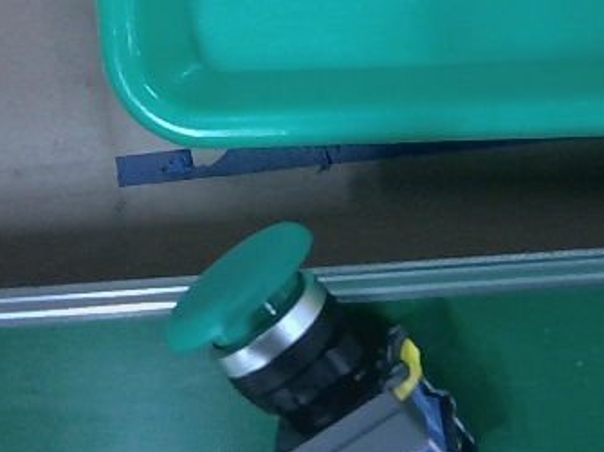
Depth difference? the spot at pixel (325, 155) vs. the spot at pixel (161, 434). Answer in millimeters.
About 48mm
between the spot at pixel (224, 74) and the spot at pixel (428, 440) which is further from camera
The spot at pixel (224, 74)
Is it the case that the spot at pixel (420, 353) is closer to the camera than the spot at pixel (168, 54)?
Yes
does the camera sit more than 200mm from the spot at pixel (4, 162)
Yes
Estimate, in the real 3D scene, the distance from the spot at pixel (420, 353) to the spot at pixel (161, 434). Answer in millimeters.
About 69mm
